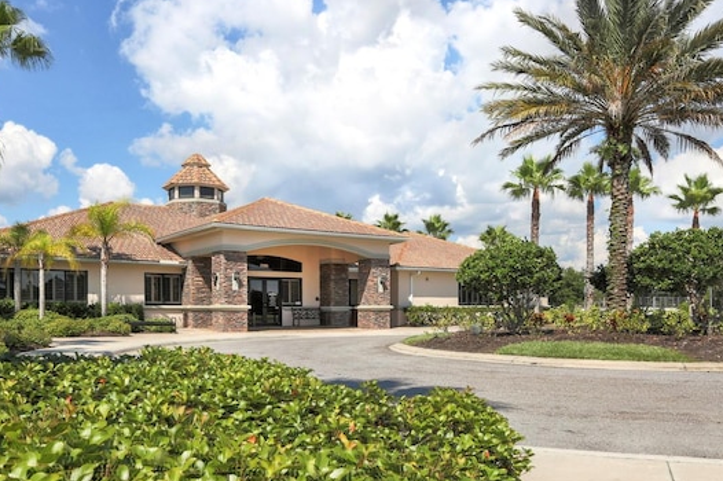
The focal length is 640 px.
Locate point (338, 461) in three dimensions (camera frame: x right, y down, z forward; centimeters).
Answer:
(-11, 102, 296)

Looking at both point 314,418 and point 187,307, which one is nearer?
point 314,418

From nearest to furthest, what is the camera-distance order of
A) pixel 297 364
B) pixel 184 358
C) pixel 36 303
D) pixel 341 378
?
pixel 184 358 → pixel 341 378 → pixel 297 364 → pixel 36 303

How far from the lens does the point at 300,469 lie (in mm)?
2520

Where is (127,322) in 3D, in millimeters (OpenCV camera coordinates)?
(-9676, 3377, 26107)

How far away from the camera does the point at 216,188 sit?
122ft

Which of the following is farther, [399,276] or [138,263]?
[399,276]

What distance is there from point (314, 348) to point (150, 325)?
32.6ft

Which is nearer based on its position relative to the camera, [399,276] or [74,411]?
[74,411]

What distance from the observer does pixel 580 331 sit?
19257 mm

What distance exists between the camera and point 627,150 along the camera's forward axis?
784 inches

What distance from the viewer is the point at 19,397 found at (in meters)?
3.98

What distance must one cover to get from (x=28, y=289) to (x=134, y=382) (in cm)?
2553

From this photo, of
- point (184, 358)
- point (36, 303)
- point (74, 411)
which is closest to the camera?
point (74, 411)

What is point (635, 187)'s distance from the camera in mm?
45914

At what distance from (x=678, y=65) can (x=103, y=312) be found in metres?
22.9

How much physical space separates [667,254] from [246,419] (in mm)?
17756

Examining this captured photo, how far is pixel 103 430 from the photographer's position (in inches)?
104

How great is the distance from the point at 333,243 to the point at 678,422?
2240cm

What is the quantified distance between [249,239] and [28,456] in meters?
26.3

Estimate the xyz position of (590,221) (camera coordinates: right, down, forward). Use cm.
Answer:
(1543, -126, 4394)

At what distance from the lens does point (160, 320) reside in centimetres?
2743

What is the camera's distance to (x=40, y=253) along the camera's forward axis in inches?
970
